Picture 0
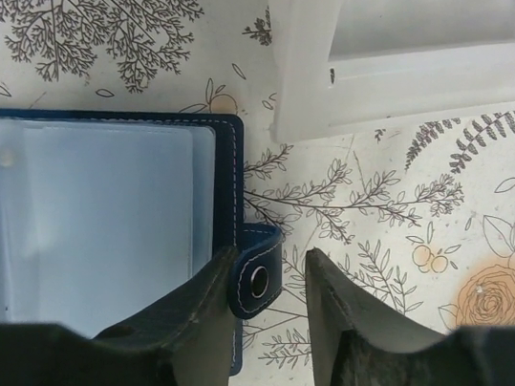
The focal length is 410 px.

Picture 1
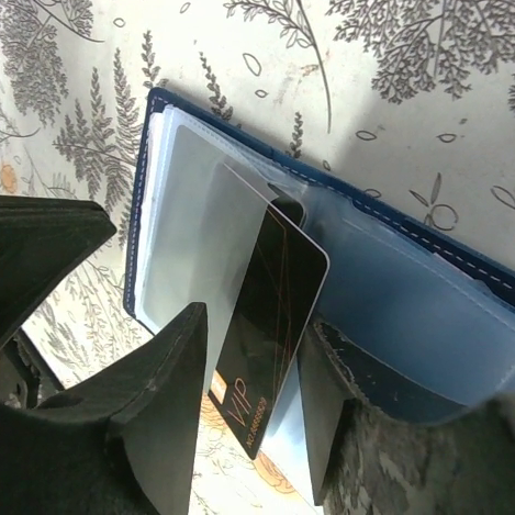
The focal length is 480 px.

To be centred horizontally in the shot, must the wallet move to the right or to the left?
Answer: left
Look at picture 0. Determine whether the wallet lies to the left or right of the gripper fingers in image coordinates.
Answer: left
